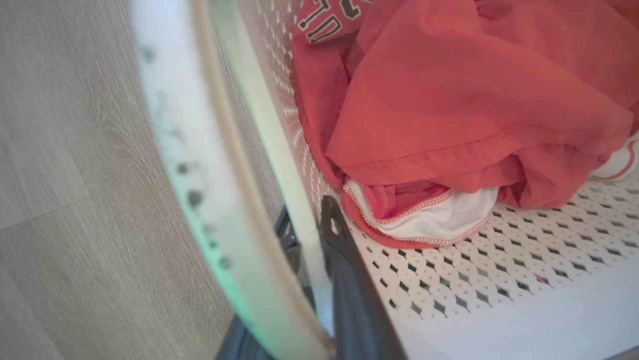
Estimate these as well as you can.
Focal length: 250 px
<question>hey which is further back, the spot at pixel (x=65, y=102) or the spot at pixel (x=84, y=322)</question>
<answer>Of the spot at pixel (x=65, y=102) and the spot at pixel (x=84, y=322), the one farther from the camera is the spot at pixel (x=84, y=322).</answer>
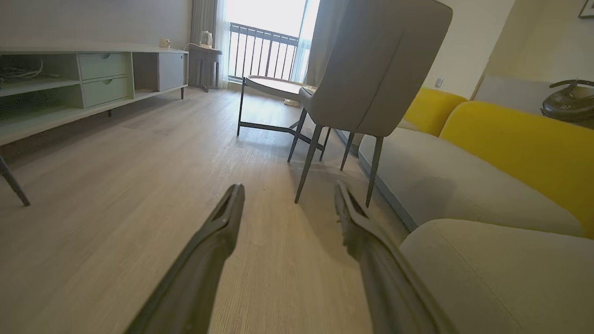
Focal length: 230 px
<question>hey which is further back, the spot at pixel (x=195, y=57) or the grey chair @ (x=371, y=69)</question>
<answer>Of the spot at pixel (x=195, y=57) and the grey chair @ (x=371, y=69), the one farther from the camera is the spot at pixel (x=195, y=57).</answer>
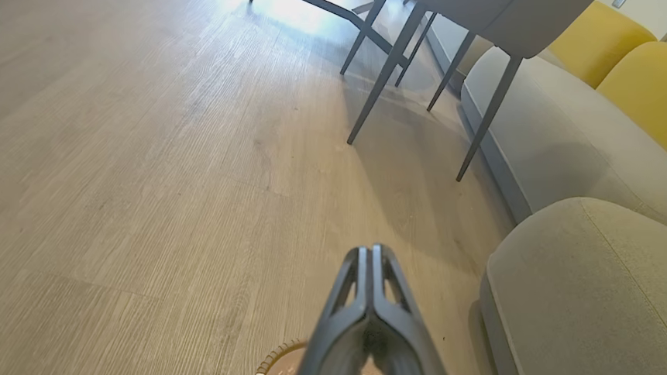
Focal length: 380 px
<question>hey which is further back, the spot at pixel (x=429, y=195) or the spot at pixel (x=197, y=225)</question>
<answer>Of the spot at pixel (x=429, y=195) and the spot at pixel (x=197, y=225), the one farther from the camera is the spot at pixel (x=429, y=195).</answer>
